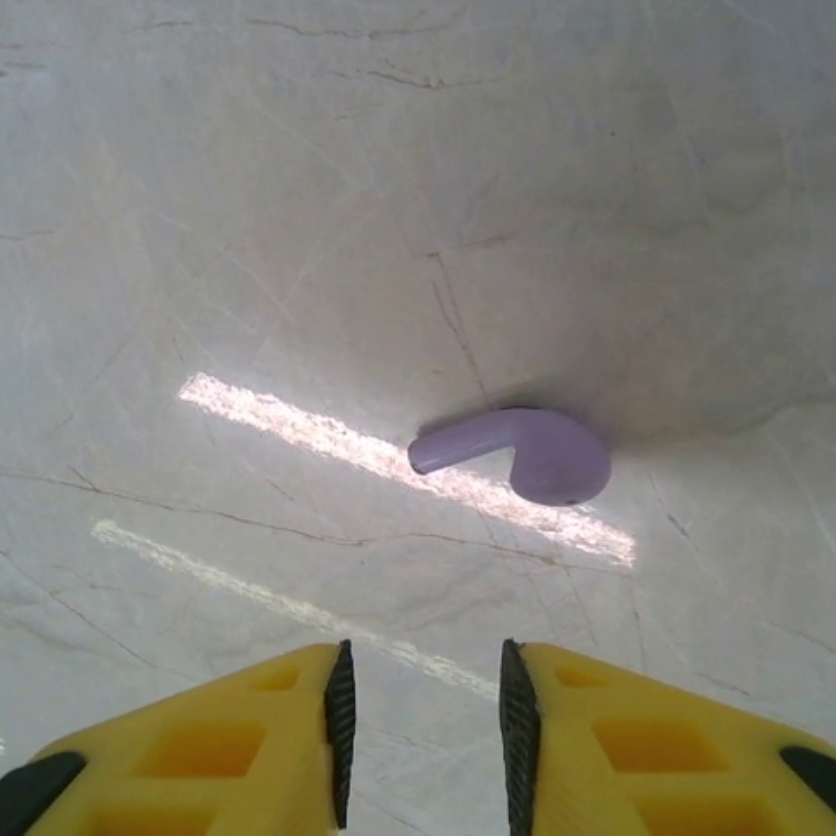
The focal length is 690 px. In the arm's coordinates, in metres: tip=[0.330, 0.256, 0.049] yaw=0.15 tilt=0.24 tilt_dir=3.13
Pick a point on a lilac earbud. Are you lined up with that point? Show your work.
Lilac earbud: at (559, 469)
Going straight down, the gripper lands at: (471, 532)
Error right in the picture: about 0.014 m
Error up in the picture: about 0.019 m
Picture right, in the arm's axes = (cos(yaw), sin(yaw)) = (cos(0.15), sin(0.15)) = (0.989, 0.149)
Picture up, in the arm's axes = (-sin(yaw), cos(yaw)) = (-0.149, 0.989)
Move = error right * picture right + error up * picture up = 0.014 * (0.989, 0.149) + 0.019 * (-0.149, 0.989) = (0.011, 0.021) m
Target = tip + move = (0.330, 0.256) + (0.011, 0.021) = (0.341, 0.277) m
Length of the move = sqrt(0.011^2 + 0.021^2) = 0.024 m
Lined up (within 0.02 m)? 0.024 >= 0.02, so no
